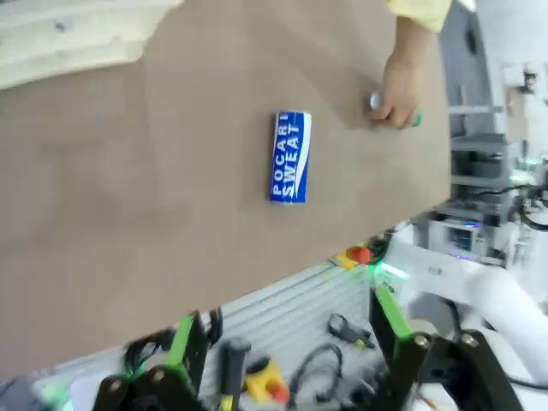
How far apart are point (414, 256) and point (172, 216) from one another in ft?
2.227

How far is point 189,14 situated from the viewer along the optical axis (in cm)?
33.4

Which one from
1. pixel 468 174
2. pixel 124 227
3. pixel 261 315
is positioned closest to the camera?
pixel 124 227

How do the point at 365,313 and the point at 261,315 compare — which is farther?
the point at 365,313

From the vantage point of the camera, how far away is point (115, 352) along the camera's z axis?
46.8 cm

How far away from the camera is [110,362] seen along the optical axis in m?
0.463

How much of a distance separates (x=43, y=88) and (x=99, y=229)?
0.605 feet

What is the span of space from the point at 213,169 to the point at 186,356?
1.088 ft

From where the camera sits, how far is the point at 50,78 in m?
0.256

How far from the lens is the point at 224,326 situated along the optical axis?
0.605 metres

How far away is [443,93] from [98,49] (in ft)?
2.874

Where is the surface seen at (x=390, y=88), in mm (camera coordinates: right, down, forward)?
(195, -235, 489)

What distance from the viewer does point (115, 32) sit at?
0.210 metres

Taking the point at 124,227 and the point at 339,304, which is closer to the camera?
the point at 124,227

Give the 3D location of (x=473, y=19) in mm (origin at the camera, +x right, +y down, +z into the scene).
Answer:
(2850, -2981, 3201)

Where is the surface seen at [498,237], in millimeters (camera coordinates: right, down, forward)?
(1933, 141, 2253)

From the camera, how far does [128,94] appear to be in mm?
320

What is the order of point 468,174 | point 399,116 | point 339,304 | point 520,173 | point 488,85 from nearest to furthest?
1. point 399,116
2. point 339,304
3. point 520,173
4. point 468,174
5. point 488,85

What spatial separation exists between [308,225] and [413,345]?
43.3cm

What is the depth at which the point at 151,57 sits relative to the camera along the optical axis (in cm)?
32.4

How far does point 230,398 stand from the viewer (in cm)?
58.0

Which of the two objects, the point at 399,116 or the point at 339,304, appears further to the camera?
the point at 339,304

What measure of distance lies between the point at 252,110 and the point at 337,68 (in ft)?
0.661
